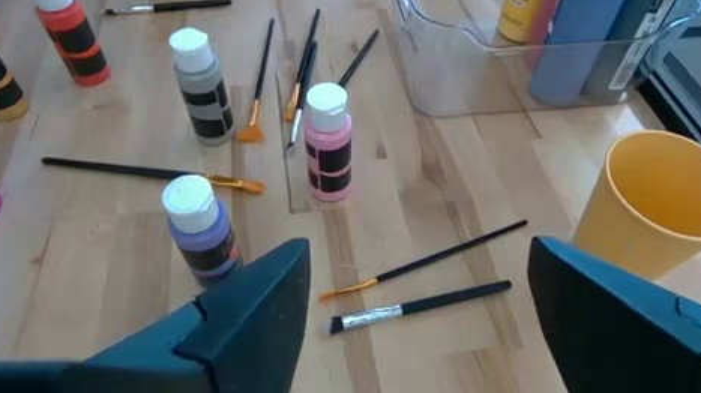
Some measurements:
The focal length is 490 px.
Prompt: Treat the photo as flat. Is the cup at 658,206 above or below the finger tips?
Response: Above.

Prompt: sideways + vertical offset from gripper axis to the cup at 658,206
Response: 17.9 centimetres right / 8.0 centimetres down.

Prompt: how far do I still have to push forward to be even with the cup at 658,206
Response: 21.3 centimetres.

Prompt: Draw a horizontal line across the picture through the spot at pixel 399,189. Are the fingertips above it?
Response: No.

